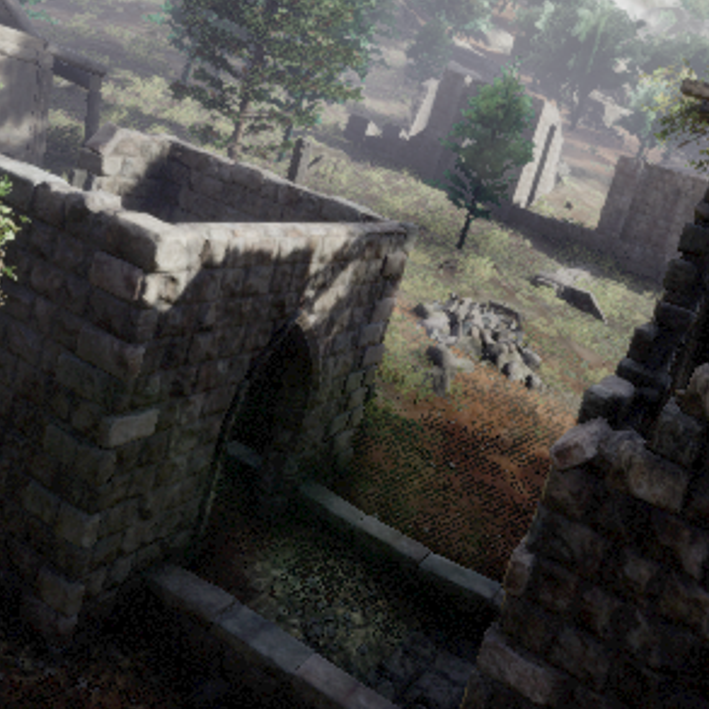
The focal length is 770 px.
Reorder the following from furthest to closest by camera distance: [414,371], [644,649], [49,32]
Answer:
[49,32], [414,371], [644,649]

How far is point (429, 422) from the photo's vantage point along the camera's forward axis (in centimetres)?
1823

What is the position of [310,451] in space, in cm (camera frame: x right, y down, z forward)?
(-64, 151, 1358)

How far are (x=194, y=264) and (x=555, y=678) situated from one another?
18.7 feet

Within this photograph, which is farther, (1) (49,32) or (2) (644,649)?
(1) (49,32)

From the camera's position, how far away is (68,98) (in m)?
35.7

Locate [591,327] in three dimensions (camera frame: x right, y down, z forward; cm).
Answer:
(922, -109, 2916)

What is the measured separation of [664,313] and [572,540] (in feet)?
10.8

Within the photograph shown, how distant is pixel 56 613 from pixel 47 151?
22043 mm

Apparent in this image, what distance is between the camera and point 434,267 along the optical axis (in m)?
29.3

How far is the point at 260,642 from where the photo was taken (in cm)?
1020

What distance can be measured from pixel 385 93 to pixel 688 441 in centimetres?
6516

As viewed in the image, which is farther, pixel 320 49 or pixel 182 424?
pixel 320 49

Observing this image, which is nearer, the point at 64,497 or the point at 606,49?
the point at 64,497

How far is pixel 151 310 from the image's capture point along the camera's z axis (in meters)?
8.99

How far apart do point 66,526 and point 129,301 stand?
2.78 meters

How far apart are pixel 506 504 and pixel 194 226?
32.1 feet

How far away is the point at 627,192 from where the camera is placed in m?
38.4

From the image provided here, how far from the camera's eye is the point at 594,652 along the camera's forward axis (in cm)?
665

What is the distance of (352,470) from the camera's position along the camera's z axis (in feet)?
49.6

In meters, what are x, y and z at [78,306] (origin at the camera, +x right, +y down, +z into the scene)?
(-3.05, -0.63, 9.32)

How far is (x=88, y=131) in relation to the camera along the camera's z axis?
2750 centimetres

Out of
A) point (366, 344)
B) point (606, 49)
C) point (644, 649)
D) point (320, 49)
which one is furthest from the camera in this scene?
point (606, 49)
